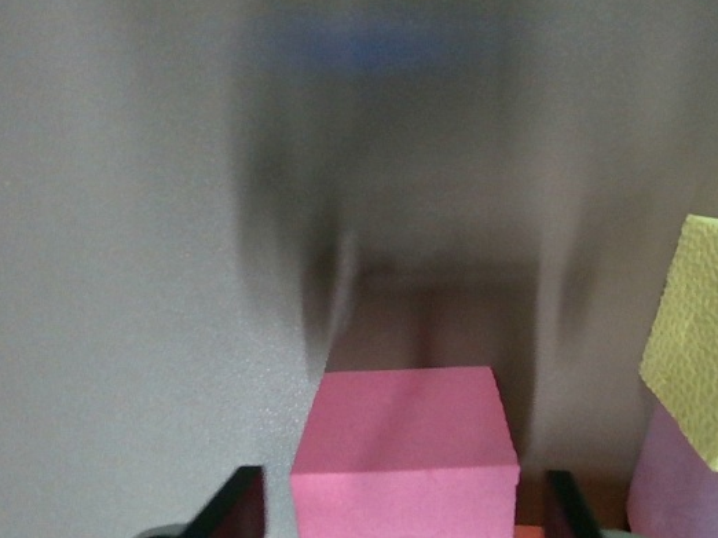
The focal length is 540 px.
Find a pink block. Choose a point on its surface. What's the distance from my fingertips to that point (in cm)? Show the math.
Where the fingertips would meet: pixel (405, 503), depth ≈ 16.4 cm
Pink block: pixel (405, 474), depth ≈ 12.9 cm
Forward = object depth - fingertip depth = 12.9 - 16.4 = -3.5 cm
Right of the fingertips ≈ 0.2 cm
Down from the fingertips ≈ -2.0 cm
Total distance = √(forward² + right² + down²) = √((-3.5)² + 0.2² + (-2.0)²) = 4.0 cm
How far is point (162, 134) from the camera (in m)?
0.158
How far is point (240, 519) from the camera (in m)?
0.132
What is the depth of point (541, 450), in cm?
20.1
